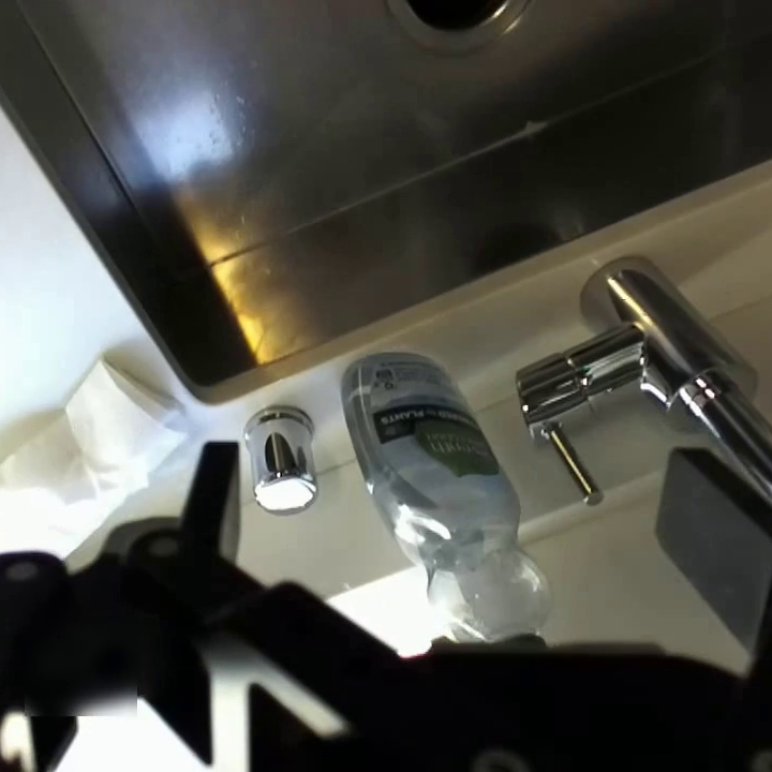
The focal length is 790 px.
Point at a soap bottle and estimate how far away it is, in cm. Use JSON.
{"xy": [447, 503], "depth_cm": 41.1}
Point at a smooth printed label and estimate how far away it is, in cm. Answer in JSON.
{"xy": [442, 432], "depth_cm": 45.1}
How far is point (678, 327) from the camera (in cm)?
45.0
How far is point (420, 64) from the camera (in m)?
0.57
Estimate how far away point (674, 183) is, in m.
0.53
